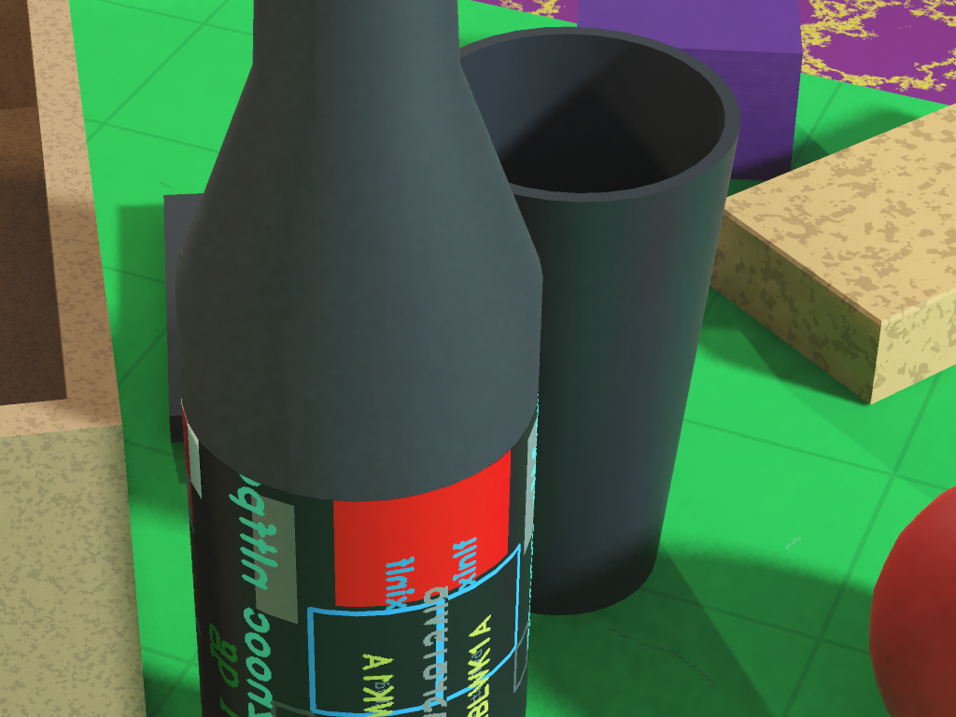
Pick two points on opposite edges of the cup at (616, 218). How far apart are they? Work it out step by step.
Real span ≈ 11.5 cm
Edge pixels: (592, 28), (658, 546)
Span in the image = √((658 - 592)² + (546 - 28)²) = 522 px
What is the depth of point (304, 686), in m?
0.445
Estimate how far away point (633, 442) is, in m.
0.537
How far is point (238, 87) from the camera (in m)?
0.738
